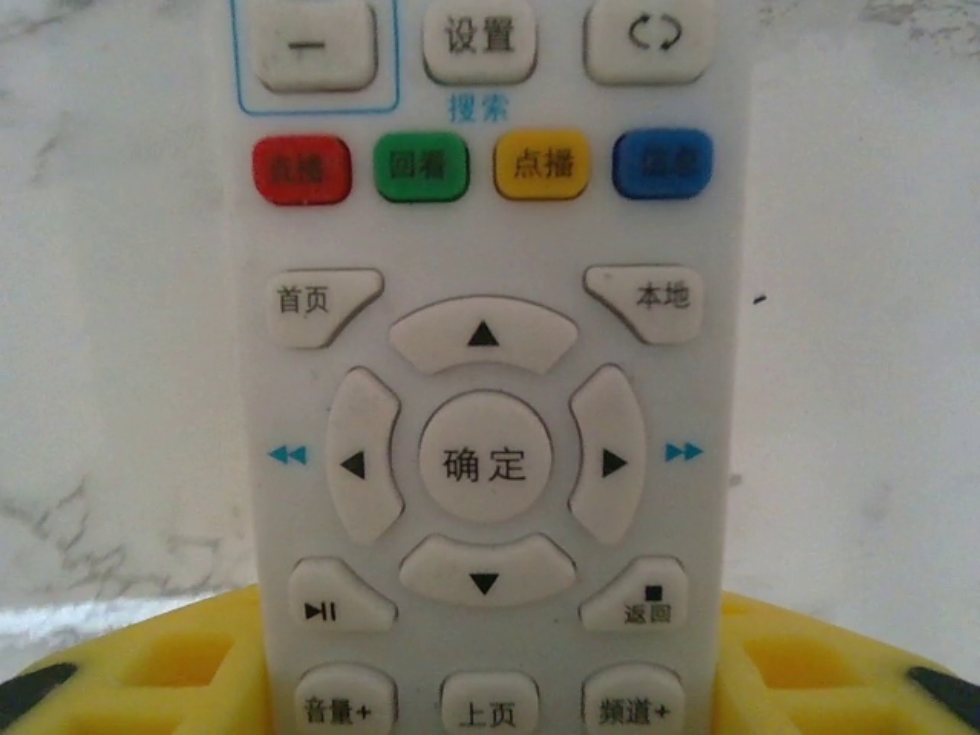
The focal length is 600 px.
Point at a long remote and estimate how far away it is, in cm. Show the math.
Pixel: (490, 383)
Endpoints: (242, 367), (734, 367)
Size in pixels = 734 - 242 = 492 px
Actual size ~ 4.9 cm
Depth = focal length * actual size / size in pixels = 600 * 4.9 / 492 = 6.0 cm
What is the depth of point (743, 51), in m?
0.055
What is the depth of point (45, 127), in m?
0.084
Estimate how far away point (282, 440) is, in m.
0.061
